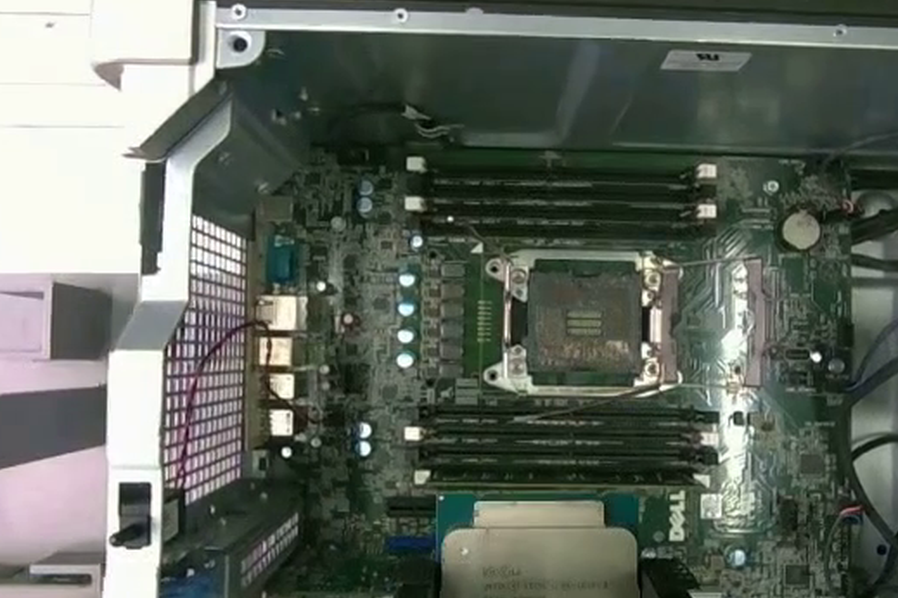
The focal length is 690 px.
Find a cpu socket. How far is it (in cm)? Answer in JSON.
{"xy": [587, 313], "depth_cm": 35.7}
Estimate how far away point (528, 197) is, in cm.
36.0
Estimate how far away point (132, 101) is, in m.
0.211
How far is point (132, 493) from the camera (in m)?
0.204
